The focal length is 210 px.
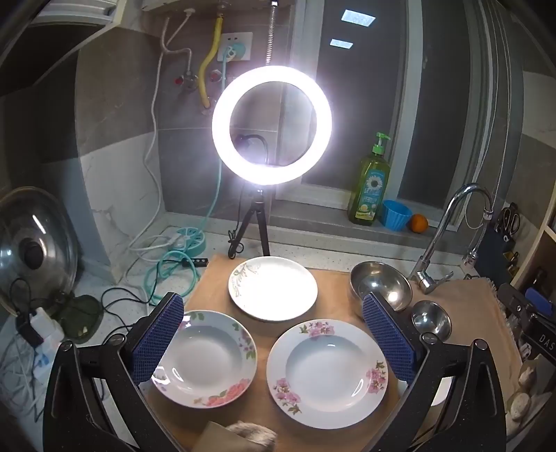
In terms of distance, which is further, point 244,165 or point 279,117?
point 279,117

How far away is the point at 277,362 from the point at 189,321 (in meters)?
0.17

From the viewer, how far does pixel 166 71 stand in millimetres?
418

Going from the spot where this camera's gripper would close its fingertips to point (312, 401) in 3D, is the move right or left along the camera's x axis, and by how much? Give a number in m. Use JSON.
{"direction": "right", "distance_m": 0.057}

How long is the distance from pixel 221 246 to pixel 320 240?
29.6 cm

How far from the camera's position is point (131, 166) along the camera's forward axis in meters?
0.45

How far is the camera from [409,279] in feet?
1.65

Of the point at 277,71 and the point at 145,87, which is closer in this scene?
the point at 277,71

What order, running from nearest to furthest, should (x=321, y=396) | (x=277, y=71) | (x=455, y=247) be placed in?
(x=321, y=396) < (x=277, y=71) < (x=455, y=247)

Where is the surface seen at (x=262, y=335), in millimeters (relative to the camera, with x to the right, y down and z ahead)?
(-20, 186, 348)

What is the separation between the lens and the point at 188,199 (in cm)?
63.2

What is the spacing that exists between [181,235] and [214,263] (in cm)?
13.9

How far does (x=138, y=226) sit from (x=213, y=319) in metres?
0.37

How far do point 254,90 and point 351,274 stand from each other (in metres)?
0.48

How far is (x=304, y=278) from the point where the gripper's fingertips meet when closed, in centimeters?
33.7

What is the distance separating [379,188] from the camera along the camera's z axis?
1.809 ft

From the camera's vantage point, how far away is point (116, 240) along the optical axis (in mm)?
433

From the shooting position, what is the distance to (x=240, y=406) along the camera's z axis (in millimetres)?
233

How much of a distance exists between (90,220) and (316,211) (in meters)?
0.64

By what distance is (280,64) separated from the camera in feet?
1.57

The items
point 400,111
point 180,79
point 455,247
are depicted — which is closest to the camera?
point 180,79

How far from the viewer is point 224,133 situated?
0.37 metres

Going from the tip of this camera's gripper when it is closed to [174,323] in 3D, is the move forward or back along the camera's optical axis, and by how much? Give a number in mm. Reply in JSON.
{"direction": "back", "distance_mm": 37}

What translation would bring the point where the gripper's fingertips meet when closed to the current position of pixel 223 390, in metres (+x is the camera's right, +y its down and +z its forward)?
(-0.074, 0.199, 0.112)

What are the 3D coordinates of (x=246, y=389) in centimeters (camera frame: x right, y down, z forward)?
(-4.2, 24.3, 25.8)

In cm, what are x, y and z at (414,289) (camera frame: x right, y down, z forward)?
(37.1, 15.5, 46.2)

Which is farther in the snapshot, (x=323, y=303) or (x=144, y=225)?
(x=144, y=225)
